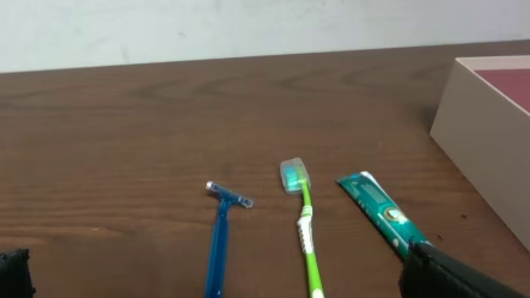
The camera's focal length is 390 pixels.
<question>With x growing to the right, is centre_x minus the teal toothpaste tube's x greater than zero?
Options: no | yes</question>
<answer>no</answer>
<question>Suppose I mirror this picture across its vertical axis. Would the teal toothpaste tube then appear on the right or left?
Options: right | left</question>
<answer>left</answer>
